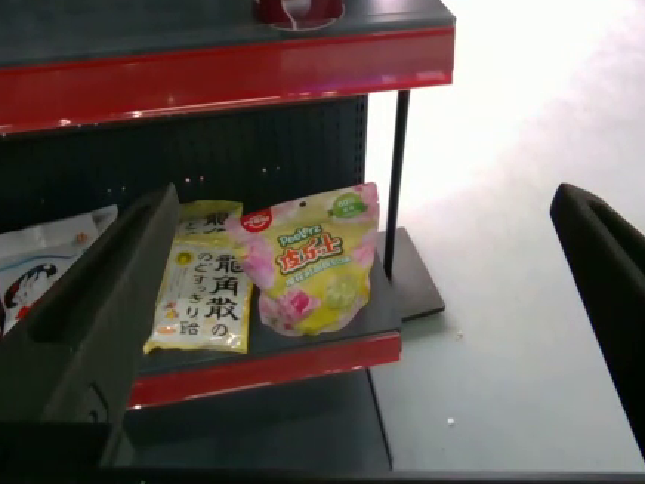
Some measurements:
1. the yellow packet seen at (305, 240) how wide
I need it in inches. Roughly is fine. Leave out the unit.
6
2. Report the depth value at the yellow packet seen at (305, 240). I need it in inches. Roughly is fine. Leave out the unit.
22
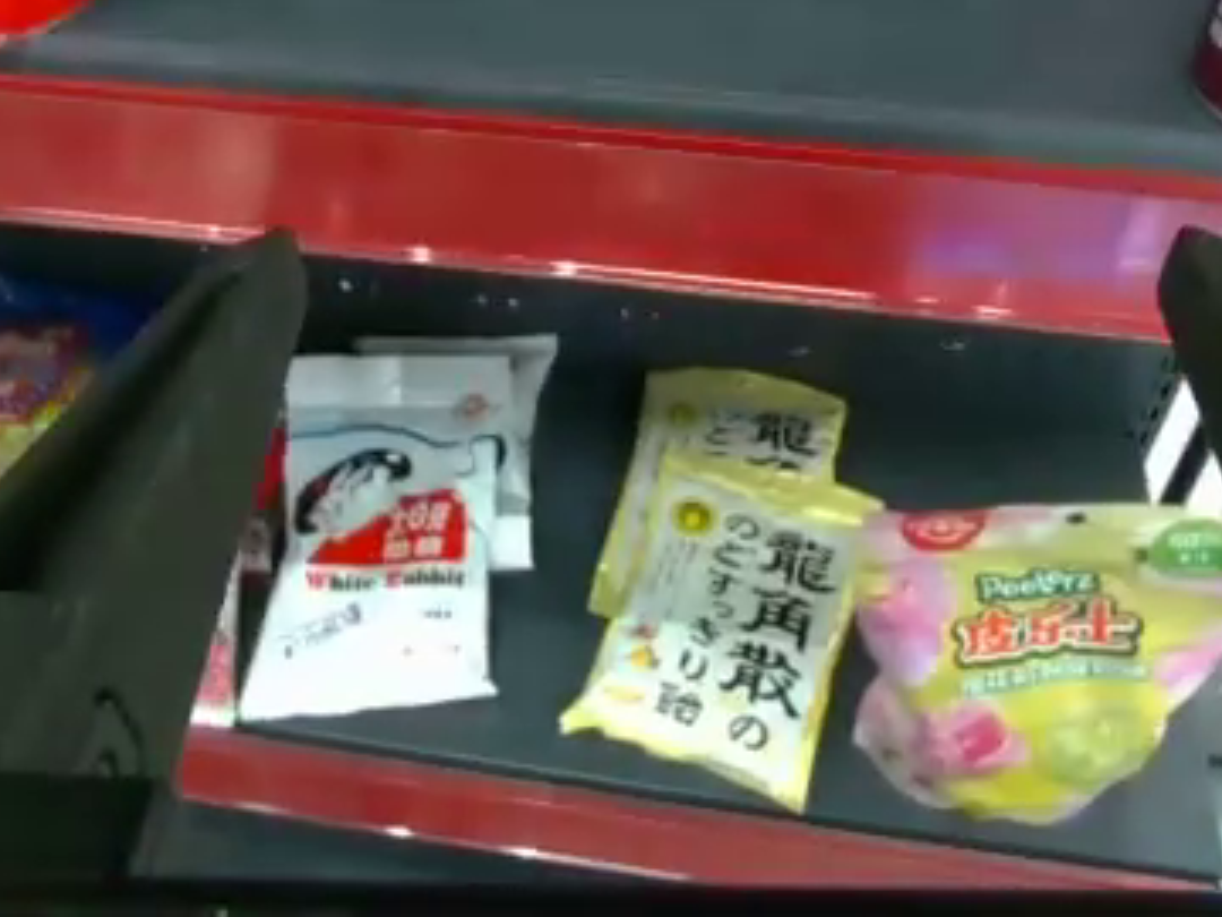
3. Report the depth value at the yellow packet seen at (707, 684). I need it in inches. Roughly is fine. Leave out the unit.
24
